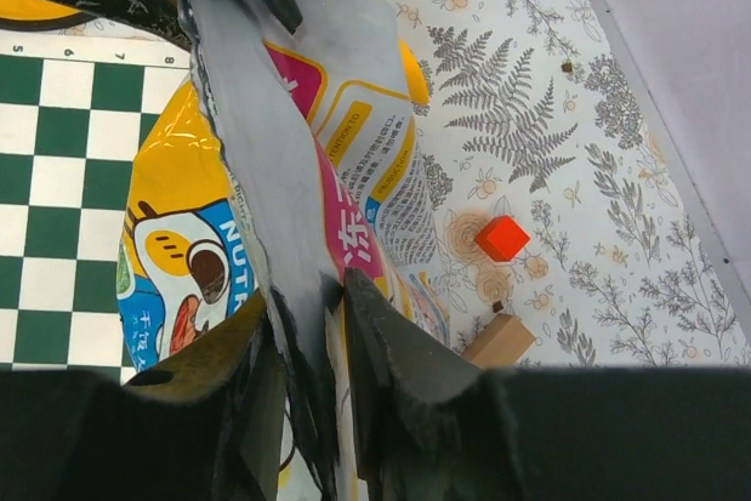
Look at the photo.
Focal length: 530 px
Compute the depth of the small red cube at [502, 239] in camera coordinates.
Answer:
Roughly 39 centimeters
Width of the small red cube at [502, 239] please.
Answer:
Roughly 3 centimeters
